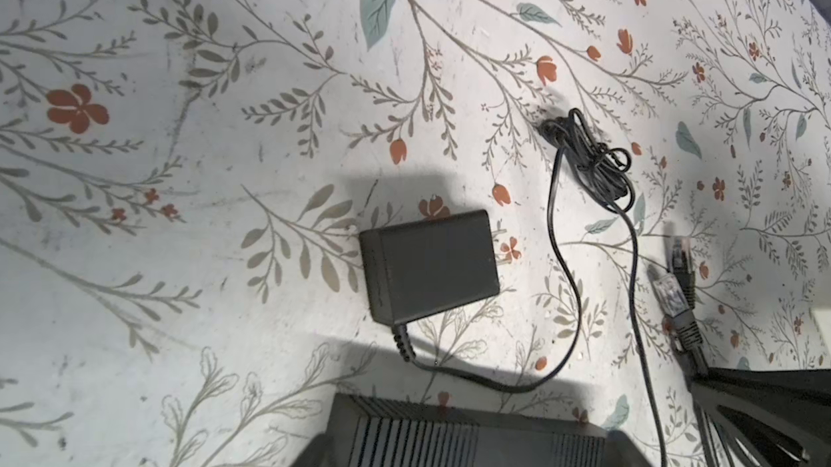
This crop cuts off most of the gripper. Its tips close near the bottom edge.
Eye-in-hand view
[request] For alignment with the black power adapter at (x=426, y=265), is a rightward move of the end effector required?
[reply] No
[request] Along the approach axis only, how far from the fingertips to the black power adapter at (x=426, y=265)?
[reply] Around 3.2 in
